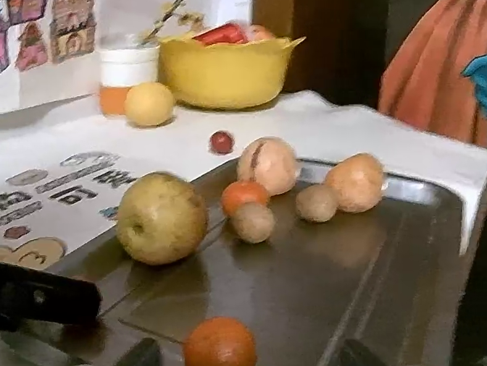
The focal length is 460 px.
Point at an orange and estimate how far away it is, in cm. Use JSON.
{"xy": [219, 353], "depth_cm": 17.1}
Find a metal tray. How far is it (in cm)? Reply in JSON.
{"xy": [307, 282], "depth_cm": 26.1}
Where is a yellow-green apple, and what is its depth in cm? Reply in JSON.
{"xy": [162, 217], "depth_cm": 24.3}
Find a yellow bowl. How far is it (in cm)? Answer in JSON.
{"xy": [224, 68], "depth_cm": 56.9}
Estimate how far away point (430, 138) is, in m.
0.583
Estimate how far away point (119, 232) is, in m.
0.251
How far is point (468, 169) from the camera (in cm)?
47.7
